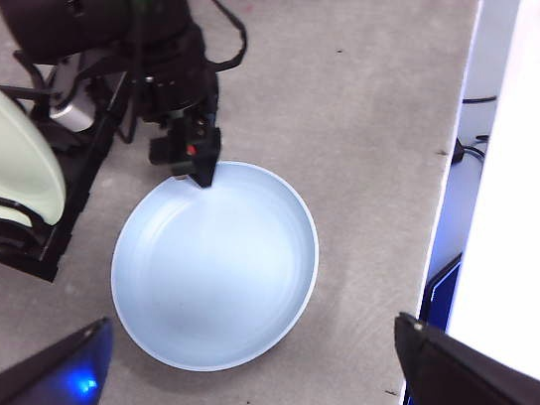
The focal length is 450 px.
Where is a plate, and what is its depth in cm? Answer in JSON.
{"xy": [214, 270], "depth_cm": 43.3}
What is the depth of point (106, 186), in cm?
50.4
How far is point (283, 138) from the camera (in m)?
0.463
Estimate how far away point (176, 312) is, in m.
0.429
